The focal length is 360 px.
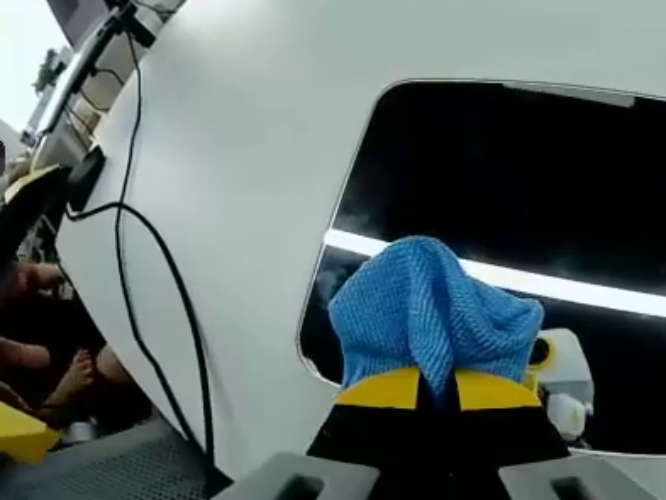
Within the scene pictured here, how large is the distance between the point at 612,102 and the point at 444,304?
13.1 cm

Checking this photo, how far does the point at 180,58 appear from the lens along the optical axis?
0.384m

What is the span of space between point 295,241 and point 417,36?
0.151 m

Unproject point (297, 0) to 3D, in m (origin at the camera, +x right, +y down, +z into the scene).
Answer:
(-0.049, -0.240, 0.290)

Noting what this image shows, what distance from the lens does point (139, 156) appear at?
0.338 meters

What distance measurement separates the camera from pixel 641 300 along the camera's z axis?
0.097 m

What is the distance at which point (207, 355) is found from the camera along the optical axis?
8.04 inches

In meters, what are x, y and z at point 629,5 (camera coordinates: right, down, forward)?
(0.178, -0.155, 0.125)

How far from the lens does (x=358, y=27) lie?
0.228 m

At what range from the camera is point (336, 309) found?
124 millimetres

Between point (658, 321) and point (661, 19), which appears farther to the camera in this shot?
point (661, 19)

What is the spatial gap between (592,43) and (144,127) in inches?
16.92

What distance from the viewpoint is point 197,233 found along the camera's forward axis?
239 millimetres

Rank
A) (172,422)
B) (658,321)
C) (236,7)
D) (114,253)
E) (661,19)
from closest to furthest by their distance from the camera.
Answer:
(658,321)
(661,19)
(172,422)
(114,253)
(236,7)

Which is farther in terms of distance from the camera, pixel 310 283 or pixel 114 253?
pixel 114 253

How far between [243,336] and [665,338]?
201 millimetres

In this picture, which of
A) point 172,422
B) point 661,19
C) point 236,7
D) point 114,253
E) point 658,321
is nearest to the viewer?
point 658,321

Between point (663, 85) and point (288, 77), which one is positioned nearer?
point (663, 85)

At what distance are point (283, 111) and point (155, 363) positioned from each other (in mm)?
201

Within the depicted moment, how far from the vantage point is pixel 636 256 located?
10.2 centimetres

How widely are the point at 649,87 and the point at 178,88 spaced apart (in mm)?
419

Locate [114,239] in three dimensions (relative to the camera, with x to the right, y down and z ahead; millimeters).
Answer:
(-229, -3, 320)

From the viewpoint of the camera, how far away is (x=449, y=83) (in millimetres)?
169
